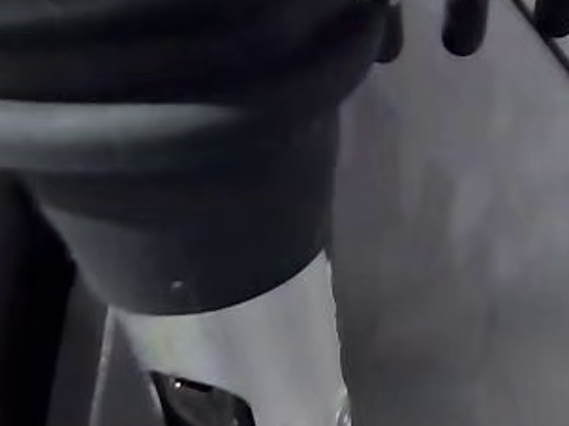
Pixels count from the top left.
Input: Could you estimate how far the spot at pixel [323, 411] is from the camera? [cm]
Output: About 8.5 centimeters.
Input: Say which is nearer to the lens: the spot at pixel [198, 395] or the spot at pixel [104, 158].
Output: The spot at pixel [104, 158], by the look of it.
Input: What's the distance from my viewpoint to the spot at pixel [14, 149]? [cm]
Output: Close to 5.5 centimeters.
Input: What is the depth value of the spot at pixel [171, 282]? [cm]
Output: It's about 6.5 centimeters away.
